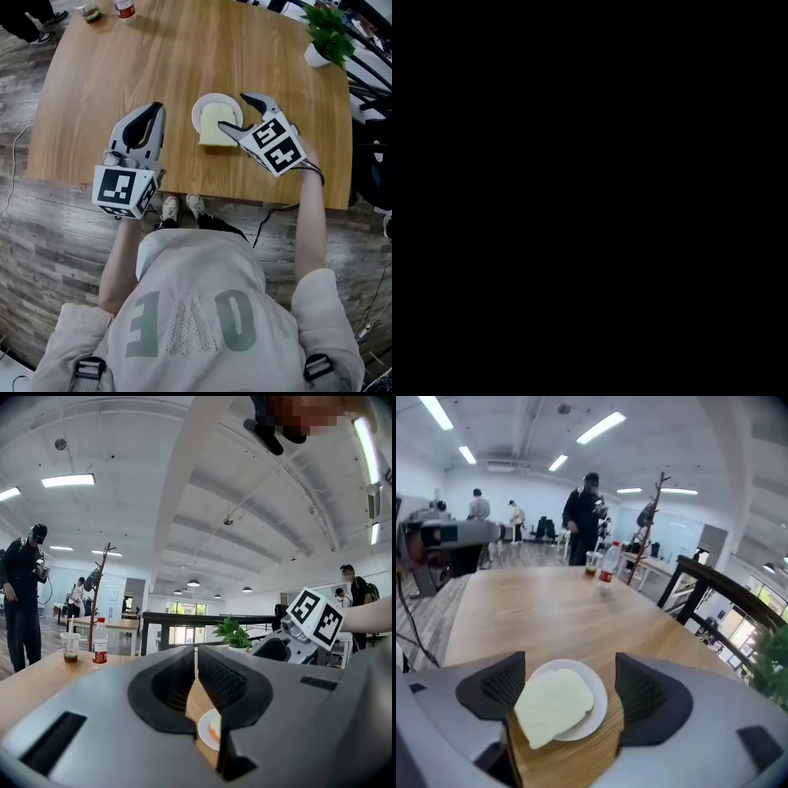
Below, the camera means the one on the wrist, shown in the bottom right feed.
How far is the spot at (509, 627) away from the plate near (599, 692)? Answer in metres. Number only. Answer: 0.273
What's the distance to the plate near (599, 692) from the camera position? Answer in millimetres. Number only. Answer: 216
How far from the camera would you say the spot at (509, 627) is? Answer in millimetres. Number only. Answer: 286
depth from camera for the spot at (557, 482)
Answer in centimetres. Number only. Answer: 398.8
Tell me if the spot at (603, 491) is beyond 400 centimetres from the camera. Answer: Yes
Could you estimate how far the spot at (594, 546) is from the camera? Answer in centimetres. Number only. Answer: 182.3
